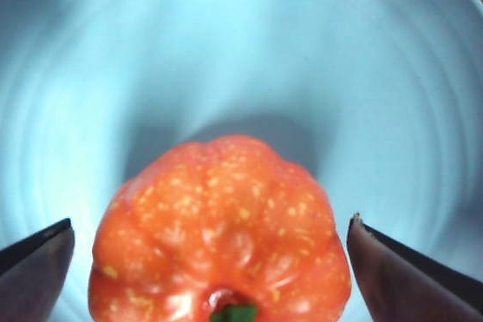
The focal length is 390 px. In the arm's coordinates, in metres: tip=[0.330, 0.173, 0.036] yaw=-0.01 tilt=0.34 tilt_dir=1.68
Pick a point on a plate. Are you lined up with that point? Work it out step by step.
Plate: pixel (106, 56)
Spot straight below the gripper: (212, 228)
Gap right in the picture ≈ -0.043 m
Gap up in the picture ≈ 0.063 m
Picture right, in the arm's axes = (cos(yaw), sin(yaw)) = (cos(-0.01), sin(-0.01)) = (1.000, -0.010)
Picture up, in the arm's axes = (-sin(yaw), cos(yaw)) = (0.010, 1.000)
Move = gap right * picture right + gap up * picture up = -0.043 * (1.000, -0.010) + 0.063 * (0.010, 1.000) = (-0.042, 0.063) m
Goal = tip + move = (0.330, 0.173) + (-0.042, 0.063) = (0.288, 0.236) m
Distance to move = sqrt((-0.042)^2 + 0.063^2) = 0.076 m
Lined up (within 0.02 m)? 0.076 >= 0.02, so no
